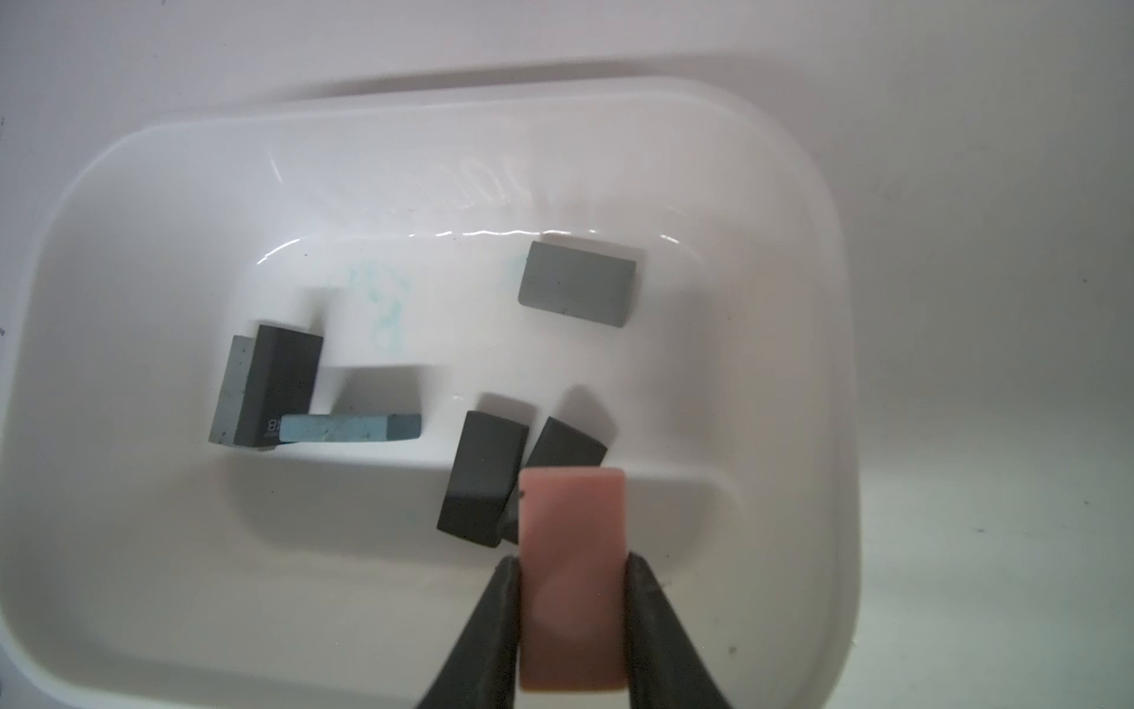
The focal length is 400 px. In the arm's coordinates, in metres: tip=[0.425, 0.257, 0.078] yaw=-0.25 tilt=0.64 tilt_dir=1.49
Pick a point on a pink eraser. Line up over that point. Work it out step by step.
Pink eraser: at (571, 521)
Spot straight below the gripper: (570, 578)
Gap right in the picture ≈ 0.002 m
Gap up in the picture ≈ 0.014 m
Picture right, in the arm's axes = (cos(yaw), sin(yaw)) = (cos(-0.25), sin(-0.25)) = (0.969, -0.247)
Picture up, in the arm's axes = (-sin(yaw), cos(yaw)) = (0.247, 0.969)
Move = gap right * picture right + gap up * picture up = 0.002 * (0.969, -0.247) + 0.014 * (0.247, 0.969) = (0.005, 0.013) m
Target = tip + move = (0.425, 0.257) + (0.005, 0.013) = (0.430, 0.270) m
Distance to move = sqrt(0.005^2 + 0.013^2) = 0.014 m
Lined up before moving (within 0.02 m)? 0.014 < 0.02, so yes
